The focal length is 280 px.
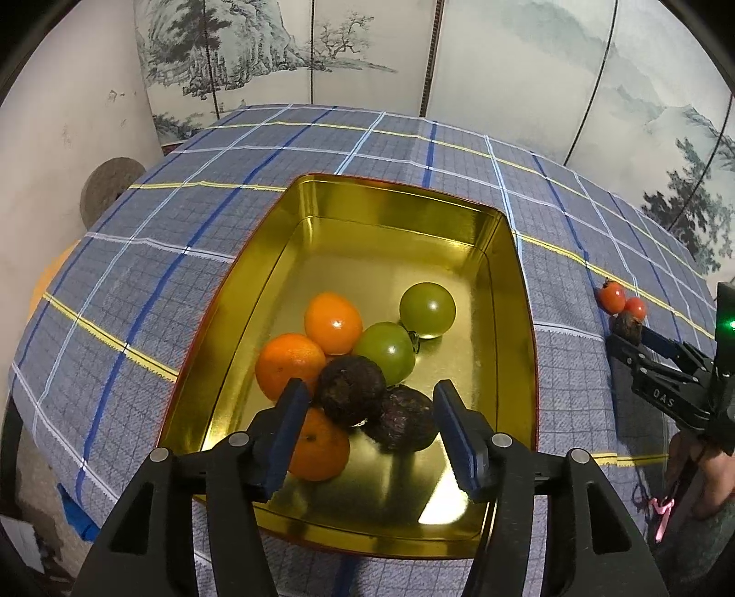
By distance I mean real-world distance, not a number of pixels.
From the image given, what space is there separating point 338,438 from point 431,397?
0.07 m

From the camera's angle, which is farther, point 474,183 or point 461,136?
point 461,136

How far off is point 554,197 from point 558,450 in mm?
362

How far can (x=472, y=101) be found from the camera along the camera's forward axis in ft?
2.02

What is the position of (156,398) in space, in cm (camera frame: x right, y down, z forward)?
(-14.7, 6.1, 14.8)

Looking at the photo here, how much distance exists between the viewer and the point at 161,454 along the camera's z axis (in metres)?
0.06

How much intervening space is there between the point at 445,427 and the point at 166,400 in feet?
0.57

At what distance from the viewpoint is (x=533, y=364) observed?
130mm

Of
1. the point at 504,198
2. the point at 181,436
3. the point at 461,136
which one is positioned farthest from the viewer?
the point at 461,136

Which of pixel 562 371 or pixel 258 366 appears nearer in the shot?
pixel 258 366

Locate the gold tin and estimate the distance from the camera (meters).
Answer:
(514,293), 0.169 meters

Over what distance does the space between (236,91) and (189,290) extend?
3.987ft

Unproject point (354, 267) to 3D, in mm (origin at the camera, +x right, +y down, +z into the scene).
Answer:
(-10, -34, 219)

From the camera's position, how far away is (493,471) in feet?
0.22

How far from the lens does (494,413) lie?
6.32 inches

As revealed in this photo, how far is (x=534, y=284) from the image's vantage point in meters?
0.23

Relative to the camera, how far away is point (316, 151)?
33.6cm

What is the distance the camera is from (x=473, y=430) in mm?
79
